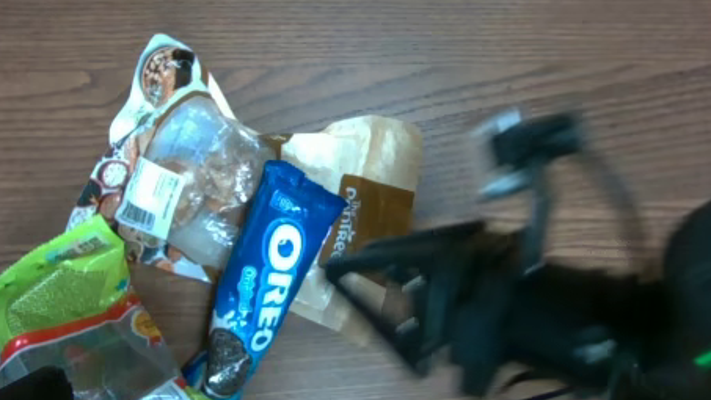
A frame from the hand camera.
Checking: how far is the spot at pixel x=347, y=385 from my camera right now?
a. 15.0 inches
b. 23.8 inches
a. 15.0 inches
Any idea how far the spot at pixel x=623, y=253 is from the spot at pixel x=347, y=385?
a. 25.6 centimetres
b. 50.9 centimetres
a. 25.6 centimetres
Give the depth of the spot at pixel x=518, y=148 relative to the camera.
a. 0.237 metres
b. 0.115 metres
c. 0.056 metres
a. 0.237 metres
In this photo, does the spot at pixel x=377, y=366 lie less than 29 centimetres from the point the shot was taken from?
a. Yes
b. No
b. No
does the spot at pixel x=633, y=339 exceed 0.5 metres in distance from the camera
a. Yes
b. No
b. No
